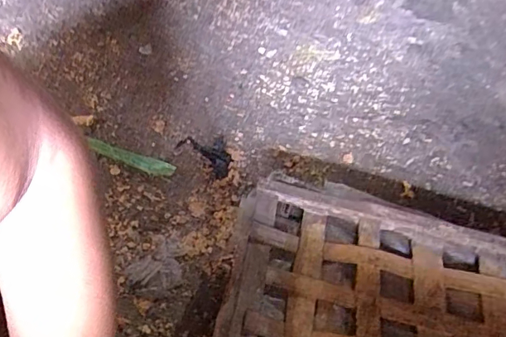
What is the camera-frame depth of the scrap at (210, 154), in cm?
79.9
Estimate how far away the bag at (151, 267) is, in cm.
66.9
